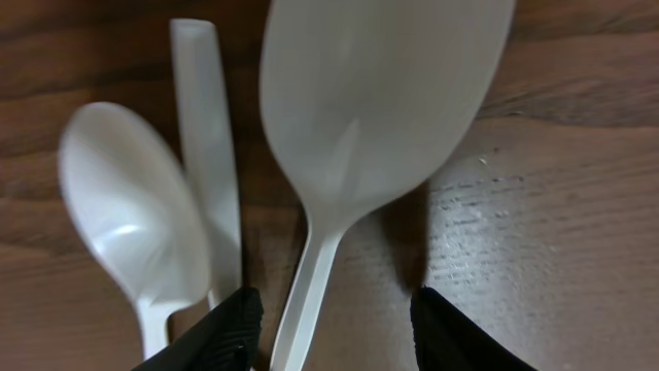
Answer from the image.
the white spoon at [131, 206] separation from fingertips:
57 millimetres
